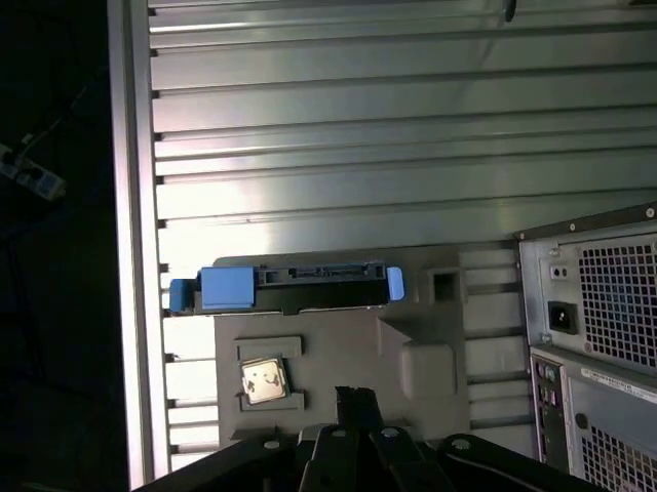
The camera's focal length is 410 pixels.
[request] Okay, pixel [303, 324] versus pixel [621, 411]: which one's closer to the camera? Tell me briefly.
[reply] Looking at pixel [303, 324] and pixel [621, 411], what sits nearer the lens is pixel [621, 411].
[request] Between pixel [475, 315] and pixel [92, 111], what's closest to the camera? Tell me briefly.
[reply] Measured from the camera, the closer of pixel [475, 315] and pixel [92, 111] is pixel [475, 315].
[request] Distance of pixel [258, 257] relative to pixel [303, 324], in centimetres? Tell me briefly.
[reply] Pixel [258, 257] lies at a distance from pixel [303, 324] of about 7.1 centimeters.
